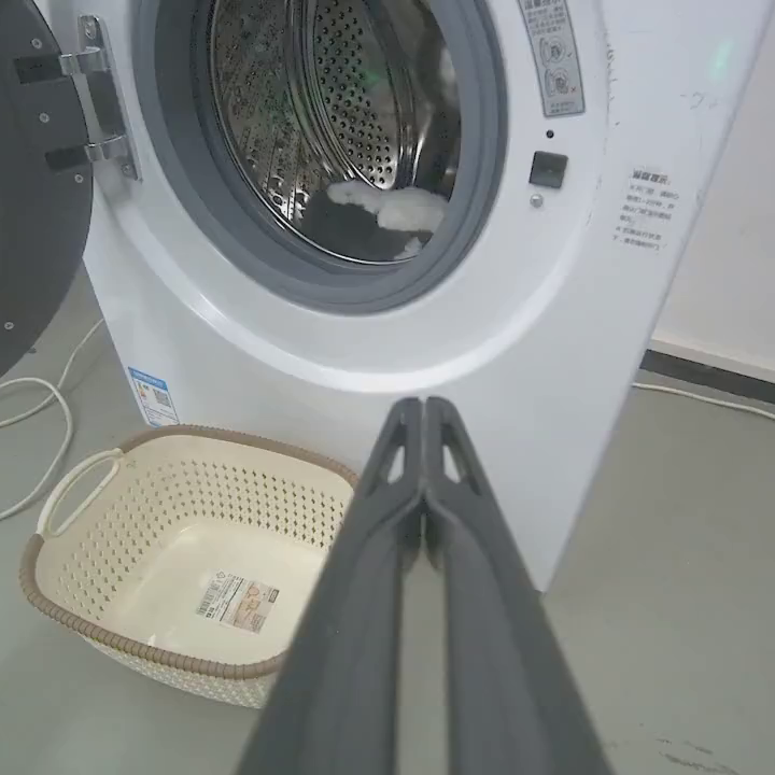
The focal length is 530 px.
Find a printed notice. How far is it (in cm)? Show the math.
Position in the image: (238, 599)
Edge pixels: (204, 590), (268, 612)
Apparent span = √((268 − 204)² + (612 − 590)²) = 68 px
Real span ≈ 8.2 cm
Depth = focal length × real span ÷ apparent span = 530 × 8.2 ÷ 68 = 63.9 cm
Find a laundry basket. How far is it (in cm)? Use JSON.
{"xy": [171, 572], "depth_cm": 63.3}
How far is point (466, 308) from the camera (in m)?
0.450
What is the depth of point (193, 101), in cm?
50.1
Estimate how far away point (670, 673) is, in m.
0.568
